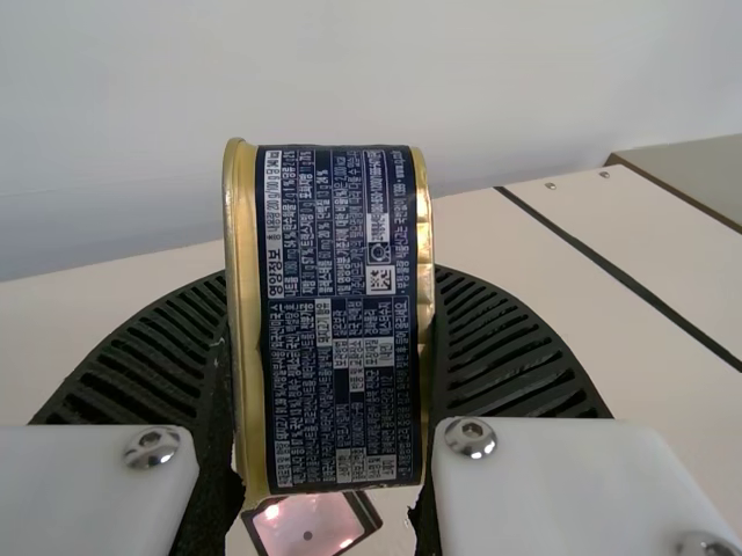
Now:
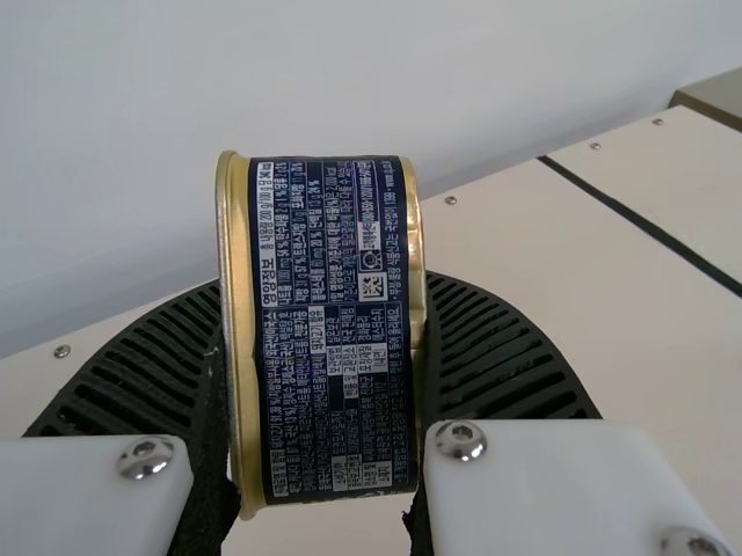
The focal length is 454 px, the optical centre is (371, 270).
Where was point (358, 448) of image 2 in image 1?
moved
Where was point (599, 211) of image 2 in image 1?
[563, 250]
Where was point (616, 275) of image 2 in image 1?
[590, 320]
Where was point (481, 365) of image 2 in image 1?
on the gripper
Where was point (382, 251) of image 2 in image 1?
moved
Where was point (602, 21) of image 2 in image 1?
[572, 52]
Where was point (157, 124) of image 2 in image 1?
out of view
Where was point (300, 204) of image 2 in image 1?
moved
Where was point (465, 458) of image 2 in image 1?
on the gripper
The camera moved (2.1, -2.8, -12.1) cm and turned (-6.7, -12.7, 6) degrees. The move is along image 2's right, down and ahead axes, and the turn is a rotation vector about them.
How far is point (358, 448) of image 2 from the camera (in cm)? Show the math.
Same point in image 1: it moved, so can't triangulate
Estimated depth ~ 10.5 cm
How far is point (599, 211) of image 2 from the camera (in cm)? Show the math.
Same point in image 1: (563, 250)
Lens distortion: small
Corrected for the turn = (563, 250) rotated by (6.7, 12.7, -6) degrees = (694, 161)
Parallax in x = 694 - 599 = 95 px
Pixels from centre = 694 - 371 = 323 px
Depth = (focal length * move right - pixels from centre * move ahead) / parallax = (454 * 2.1 - 323 * (-12.1)) / 95 = (953.4 - (-3908.3)) / 95 = 4861.7 / 95 = 51.2 cm
